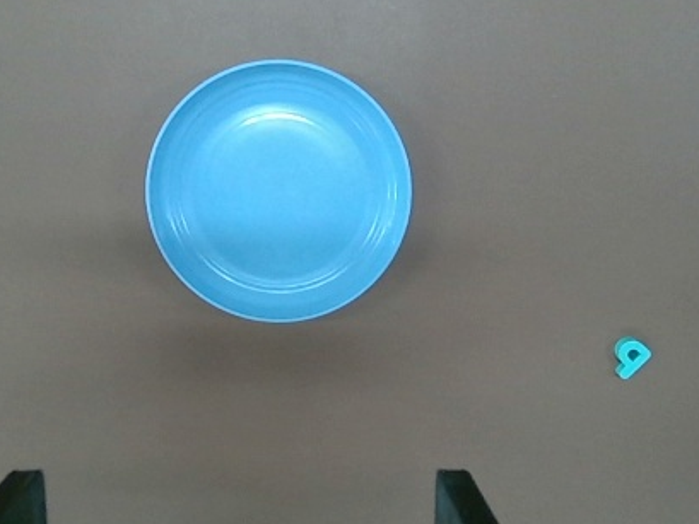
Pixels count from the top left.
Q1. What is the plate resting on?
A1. A plain grey-brown surface

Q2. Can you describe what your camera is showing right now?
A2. A round blue plate and a small turquoise piece shaped like a letter P lie on a plain grey-brown surface, with two dark gripper fingers visible at the bottom edge.

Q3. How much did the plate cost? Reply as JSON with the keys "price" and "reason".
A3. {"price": null, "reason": "The price of the plate can't be told from the photo."}

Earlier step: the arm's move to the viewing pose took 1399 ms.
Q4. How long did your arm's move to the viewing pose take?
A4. The move to the viewing pose took 1399 ms.

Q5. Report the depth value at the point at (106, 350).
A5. I'd say 529 millimeters.

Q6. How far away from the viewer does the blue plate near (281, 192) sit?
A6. Its depth is about 510 millimeters.

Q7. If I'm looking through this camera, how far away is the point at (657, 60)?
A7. 519 millimeters, roughly.

